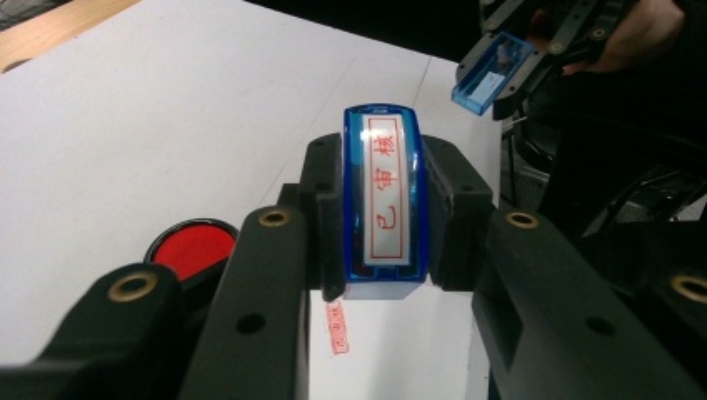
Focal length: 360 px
Report the depth value at point column 345, row 309. Reply in plain English.
Looks like 254 mm.

Tell me the distance from the viewpoint to point column 329, row 254. Reply in plain English.
90 mm, roughly.

which is deeper point column 427, row 190 or point column 37, row 272
Reply in plain English.
I think point column 37, row 272.

Checking: how far is point column 257, row 147 from my camera right now? Reply in plain English.
I'd estimate 341 mm.

what is distance between point column 37, row 272 and point column 72, row 125
Reply in plain English.
151 mm or so.

How far into the scene is point column 72, row 125, counting from the camera? Reply in plain English.
The depth is 325 mm.

Depth reading at point column 312, row 204? Reply in plain English.
Looks like 85 mm.

